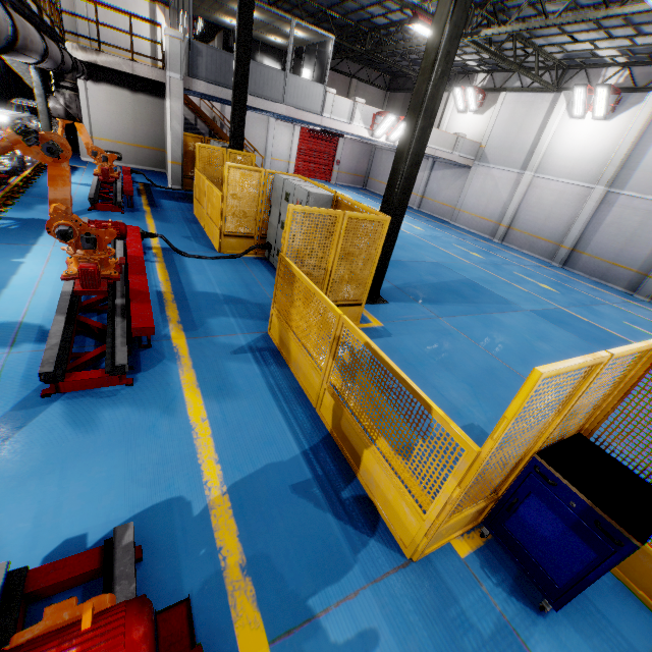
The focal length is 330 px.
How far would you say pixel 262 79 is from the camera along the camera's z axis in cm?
1409

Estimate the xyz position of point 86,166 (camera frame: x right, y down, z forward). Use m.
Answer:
(-10.59, -7.04, 14.39)

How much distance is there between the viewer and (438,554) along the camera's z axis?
10.3 ft

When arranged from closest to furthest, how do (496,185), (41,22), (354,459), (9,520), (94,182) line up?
1. (9,520)
2. (354,459)
3. (41,22)
4. (94,182)
5. (496,185)

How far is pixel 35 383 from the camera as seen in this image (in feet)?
12.7

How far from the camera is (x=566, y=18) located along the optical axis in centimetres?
1052

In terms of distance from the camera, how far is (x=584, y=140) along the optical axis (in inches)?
652

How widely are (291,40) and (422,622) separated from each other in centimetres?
1848

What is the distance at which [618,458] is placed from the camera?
494 cm

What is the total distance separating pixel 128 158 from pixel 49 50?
13.2 meters

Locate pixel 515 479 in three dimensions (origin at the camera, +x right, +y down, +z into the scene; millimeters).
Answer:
(1755, 1416, 3012)

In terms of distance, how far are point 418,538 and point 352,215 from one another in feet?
14.8

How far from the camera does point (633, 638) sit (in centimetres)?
288

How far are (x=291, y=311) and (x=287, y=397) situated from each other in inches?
51.3

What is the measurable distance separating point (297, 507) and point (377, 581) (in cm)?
93

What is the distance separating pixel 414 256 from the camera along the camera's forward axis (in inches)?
513

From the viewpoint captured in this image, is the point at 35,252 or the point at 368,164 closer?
the point at 35,252

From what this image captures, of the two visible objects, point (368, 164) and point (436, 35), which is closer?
point (436, 35)

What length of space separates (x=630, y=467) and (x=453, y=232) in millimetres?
17687

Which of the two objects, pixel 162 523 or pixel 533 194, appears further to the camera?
pixel 533 194

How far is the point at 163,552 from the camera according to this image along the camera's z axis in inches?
106

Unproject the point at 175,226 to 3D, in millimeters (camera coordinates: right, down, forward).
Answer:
(-4570, -3021, 9914)

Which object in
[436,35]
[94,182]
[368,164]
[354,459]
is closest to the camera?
[354,459]
